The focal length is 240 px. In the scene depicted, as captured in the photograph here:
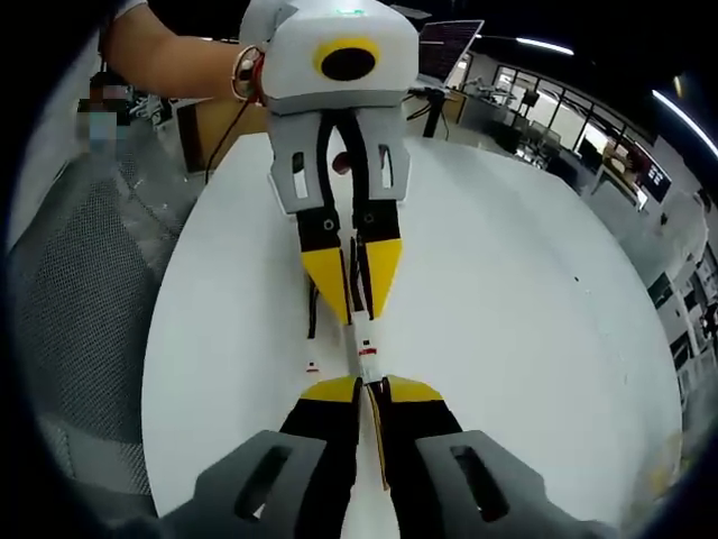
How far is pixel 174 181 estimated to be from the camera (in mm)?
237

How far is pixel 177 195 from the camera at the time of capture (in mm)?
243

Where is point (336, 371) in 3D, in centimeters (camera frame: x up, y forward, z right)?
(-7.4, 17.0, -2.3)

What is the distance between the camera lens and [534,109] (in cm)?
312.5

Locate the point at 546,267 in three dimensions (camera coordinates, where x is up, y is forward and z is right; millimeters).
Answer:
(10, 291, 279)

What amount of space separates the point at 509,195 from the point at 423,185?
0.218 metres

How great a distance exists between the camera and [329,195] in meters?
0.122

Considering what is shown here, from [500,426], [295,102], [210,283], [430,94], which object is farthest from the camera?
[430,94]

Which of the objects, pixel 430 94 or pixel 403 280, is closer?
pixel 403 280

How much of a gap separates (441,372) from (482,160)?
590 mm

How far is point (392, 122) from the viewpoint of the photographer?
0.115 metres

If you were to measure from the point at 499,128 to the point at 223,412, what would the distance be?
521.4 cm

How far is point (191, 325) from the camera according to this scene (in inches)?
6.65

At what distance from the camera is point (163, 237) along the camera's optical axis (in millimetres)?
215

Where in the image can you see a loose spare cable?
(312, 332)

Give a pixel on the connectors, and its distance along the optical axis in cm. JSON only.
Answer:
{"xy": [365, 353], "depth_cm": 13.7}

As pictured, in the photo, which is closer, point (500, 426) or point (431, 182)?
point (500, 426)

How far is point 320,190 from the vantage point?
4.61 inches

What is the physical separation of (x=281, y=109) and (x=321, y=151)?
0.034m
